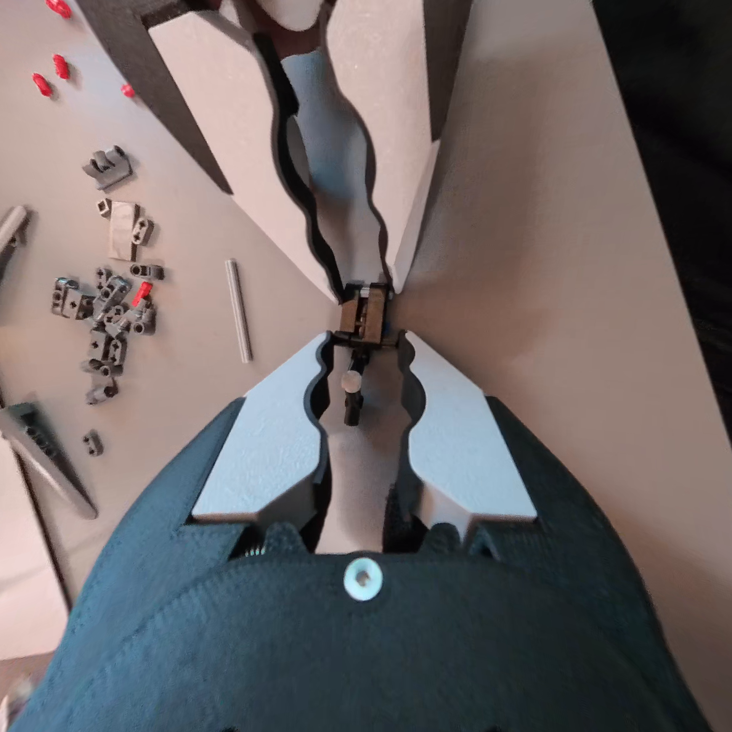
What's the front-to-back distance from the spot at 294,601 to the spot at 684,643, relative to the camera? Roughly 9 centimetres.
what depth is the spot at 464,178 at Roughly 14 centimetres.
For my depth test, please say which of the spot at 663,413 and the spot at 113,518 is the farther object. The spot at 113,518.
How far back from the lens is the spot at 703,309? Roughly 16 centimetres.
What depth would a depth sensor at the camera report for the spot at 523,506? Roughly 6 centimetres.
